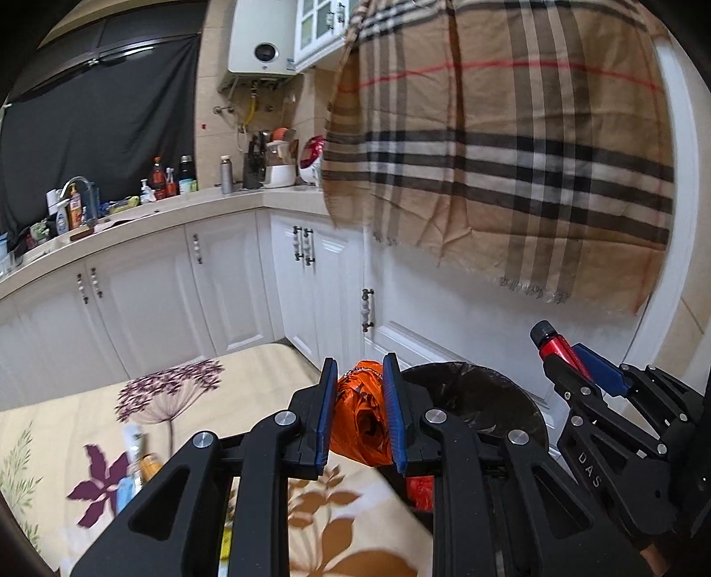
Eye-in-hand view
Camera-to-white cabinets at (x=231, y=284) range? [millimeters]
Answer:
1024 millimeters
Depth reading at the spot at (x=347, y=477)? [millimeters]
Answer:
191 millimeters
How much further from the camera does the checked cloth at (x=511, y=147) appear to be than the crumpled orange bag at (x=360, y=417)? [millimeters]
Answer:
159 millimeters
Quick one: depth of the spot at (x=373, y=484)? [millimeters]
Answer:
184 millimeters
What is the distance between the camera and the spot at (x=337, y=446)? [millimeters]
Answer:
108 millimeters
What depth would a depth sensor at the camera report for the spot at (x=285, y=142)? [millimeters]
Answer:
1090 millimeters
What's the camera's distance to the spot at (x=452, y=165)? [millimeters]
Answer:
331 millimeters
